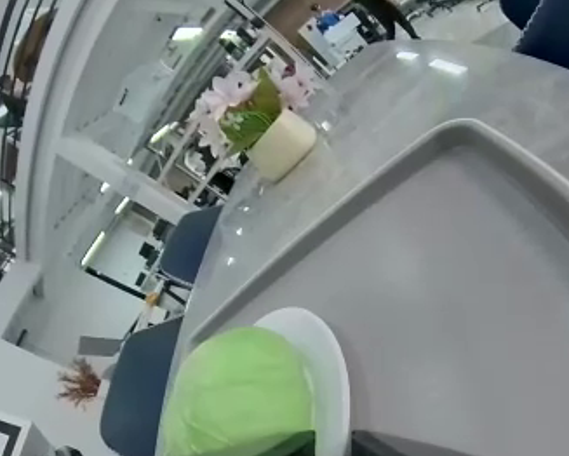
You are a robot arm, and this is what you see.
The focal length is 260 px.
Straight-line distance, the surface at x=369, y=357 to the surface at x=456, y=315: 53mm.
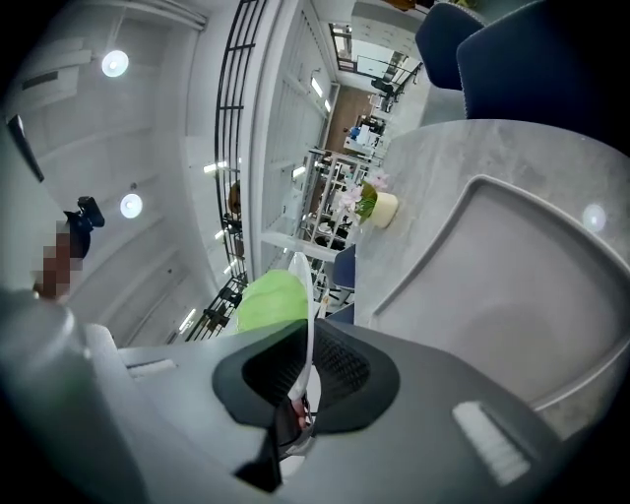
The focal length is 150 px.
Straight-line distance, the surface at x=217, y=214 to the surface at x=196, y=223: 945mm.
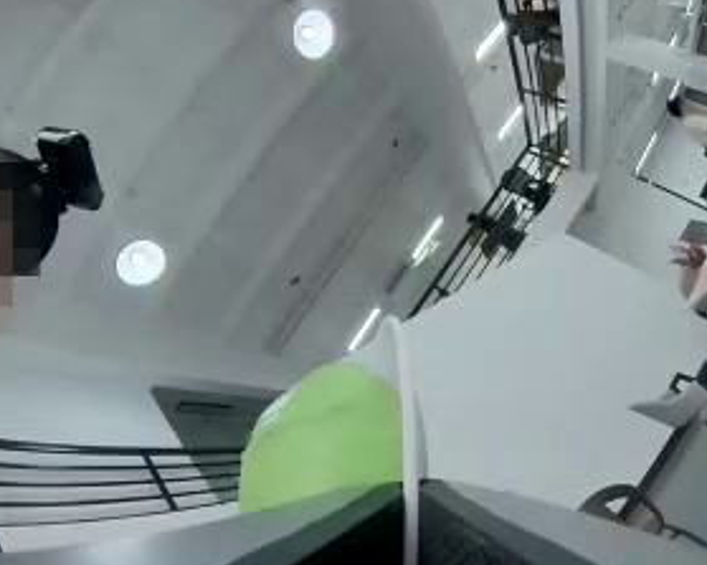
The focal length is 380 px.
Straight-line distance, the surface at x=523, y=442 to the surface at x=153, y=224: 4813mm.
